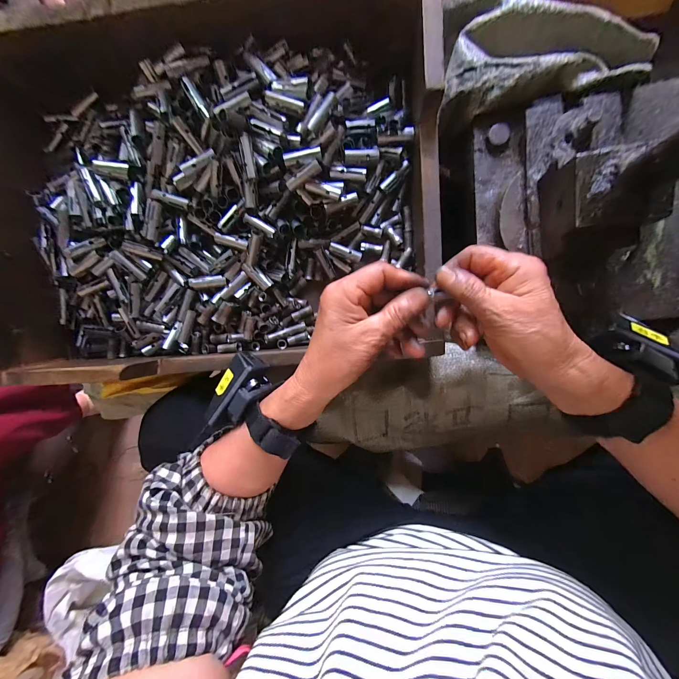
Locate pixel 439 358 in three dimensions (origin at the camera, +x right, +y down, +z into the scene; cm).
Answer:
(11.6, 2.2, 34.1)

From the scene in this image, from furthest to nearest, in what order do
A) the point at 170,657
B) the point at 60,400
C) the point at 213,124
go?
1. the point at 60,400
2. the point at 213,124
3. the point at 170,657

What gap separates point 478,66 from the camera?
0.27m

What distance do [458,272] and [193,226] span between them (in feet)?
0.89

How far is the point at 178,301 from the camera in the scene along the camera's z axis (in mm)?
327

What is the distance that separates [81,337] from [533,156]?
0.52 m

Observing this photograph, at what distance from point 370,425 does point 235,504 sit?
17.2 centimetres

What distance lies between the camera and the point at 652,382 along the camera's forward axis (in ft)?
0.66

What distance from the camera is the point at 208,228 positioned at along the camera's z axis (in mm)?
308

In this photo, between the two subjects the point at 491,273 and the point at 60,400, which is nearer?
the point at 491,273

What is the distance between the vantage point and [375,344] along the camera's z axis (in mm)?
223

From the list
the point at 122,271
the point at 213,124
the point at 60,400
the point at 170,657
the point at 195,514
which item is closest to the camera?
the point at 170,657

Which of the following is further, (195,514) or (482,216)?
(482,216)

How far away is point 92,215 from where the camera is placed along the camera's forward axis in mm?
296

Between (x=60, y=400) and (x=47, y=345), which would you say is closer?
(x=47, y=345)

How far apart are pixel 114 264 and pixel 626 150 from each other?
453 millimetres

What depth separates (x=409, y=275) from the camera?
22.9 cm

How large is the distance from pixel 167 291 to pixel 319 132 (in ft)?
0.75

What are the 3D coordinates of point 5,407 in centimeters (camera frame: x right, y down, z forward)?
(-69.7, 14.1, 61.0)

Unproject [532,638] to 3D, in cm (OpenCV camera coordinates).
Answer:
(12.3, 19.0, 18.6)

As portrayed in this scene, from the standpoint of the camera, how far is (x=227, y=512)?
0.26 m

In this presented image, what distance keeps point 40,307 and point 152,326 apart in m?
0.13

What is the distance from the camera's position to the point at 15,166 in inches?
12.14
